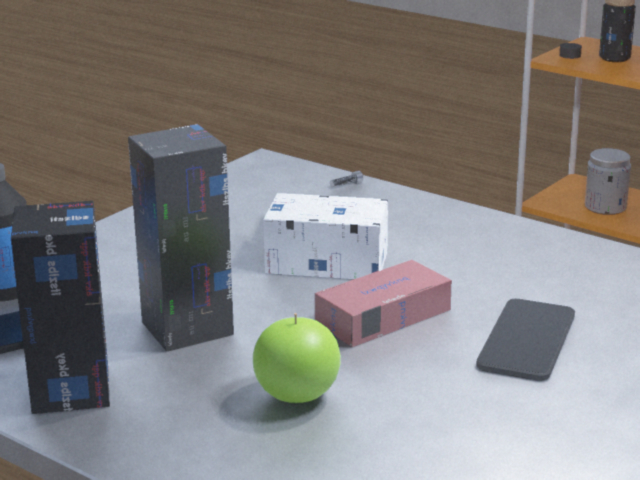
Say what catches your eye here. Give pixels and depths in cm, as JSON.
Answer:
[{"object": "box", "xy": [182, 235], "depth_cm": 120.9}]

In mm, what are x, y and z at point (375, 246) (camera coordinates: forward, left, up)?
(1371, -60, -7)

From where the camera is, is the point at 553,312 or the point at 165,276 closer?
the point at 165,276

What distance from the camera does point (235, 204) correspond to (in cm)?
158.9

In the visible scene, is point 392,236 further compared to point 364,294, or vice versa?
point 392,236

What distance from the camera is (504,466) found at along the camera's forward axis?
1.068m

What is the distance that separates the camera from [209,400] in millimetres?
1167

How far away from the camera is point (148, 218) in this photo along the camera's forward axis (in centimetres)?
121.4

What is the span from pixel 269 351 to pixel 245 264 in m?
0.312

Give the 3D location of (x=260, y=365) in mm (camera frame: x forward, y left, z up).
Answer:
(1136, 53, -112)

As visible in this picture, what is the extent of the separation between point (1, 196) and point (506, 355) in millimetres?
542

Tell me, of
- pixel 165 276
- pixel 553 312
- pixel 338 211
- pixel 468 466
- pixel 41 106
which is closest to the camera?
pixel 468 466

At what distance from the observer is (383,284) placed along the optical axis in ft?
4.268

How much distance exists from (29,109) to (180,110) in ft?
1.661

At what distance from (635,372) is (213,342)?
0.411m

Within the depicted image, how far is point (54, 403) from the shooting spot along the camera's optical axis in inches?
45.14

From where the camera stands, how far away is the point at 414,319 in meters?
1.295

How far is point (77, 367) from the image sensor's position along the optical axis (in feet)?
3.726
